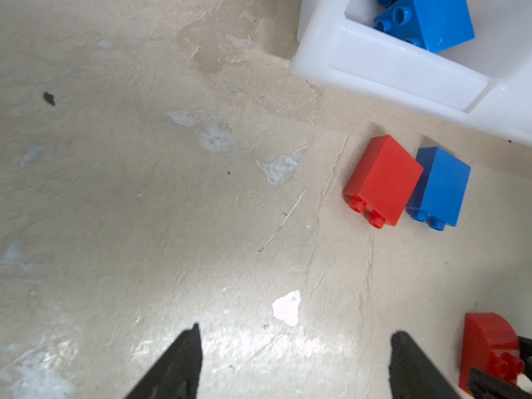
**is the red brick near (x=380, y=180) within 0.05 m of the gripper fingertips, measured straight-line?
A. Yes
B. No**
B

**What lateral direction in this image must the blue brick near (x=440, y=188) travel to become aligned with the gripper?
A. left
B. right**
A

